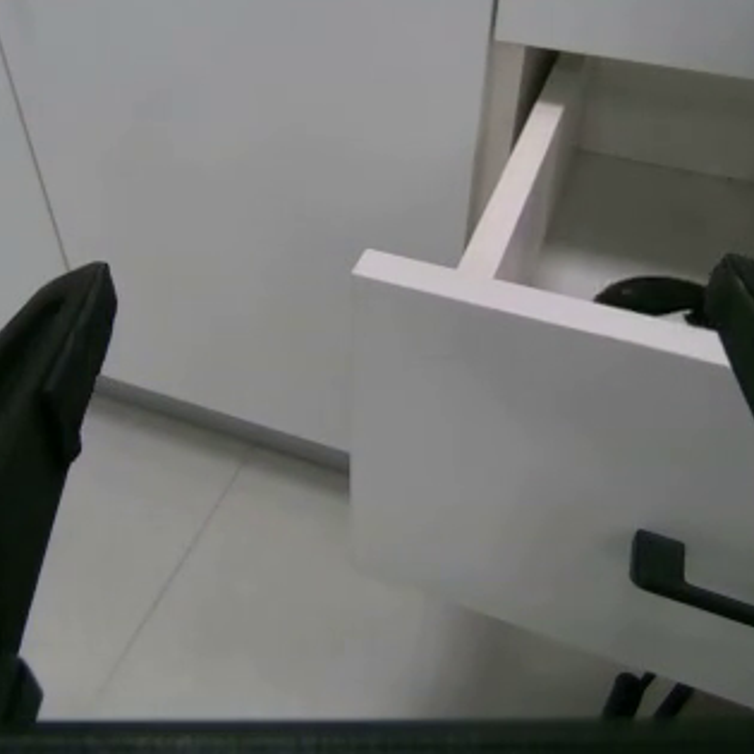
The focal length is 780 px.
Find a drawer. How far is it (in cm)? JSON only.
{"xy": [558, 432], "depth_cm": 31.4}
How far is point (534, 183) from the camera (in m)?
0.436
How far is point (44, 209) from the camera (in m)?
0.695
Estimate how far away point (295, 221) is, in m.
0.604
